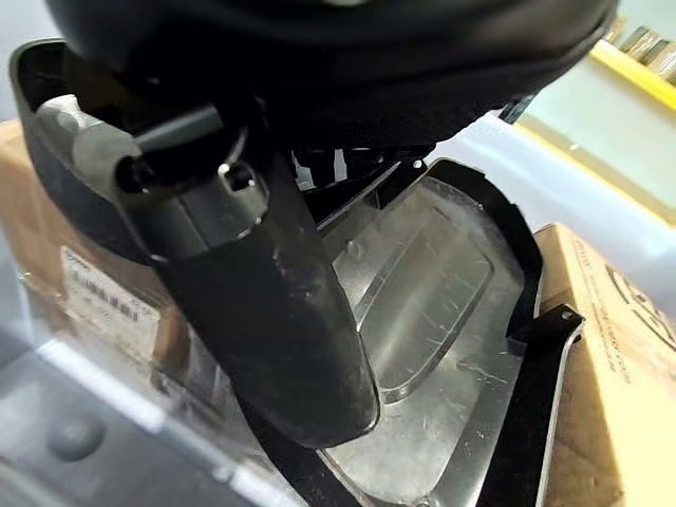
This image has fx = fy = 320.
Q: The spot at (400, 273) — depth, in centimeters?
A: 15 cm
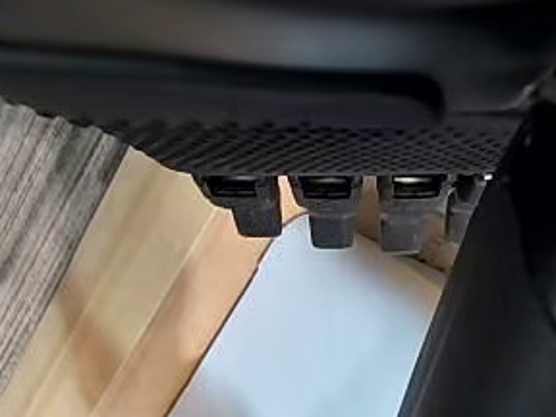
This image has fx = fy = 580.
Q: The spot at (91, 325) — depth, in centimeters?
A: 60 cm
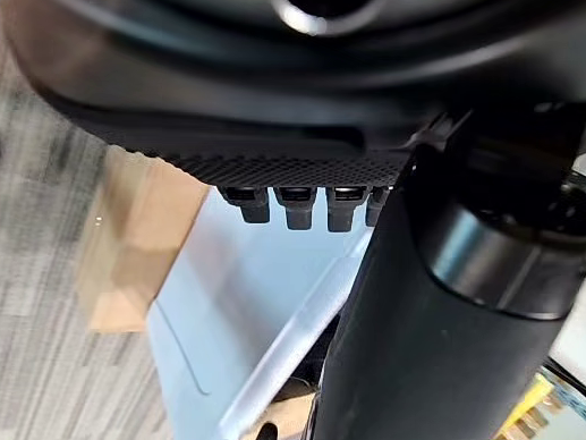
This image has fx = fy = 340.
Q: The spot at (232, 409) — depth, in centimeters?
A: 34 cm
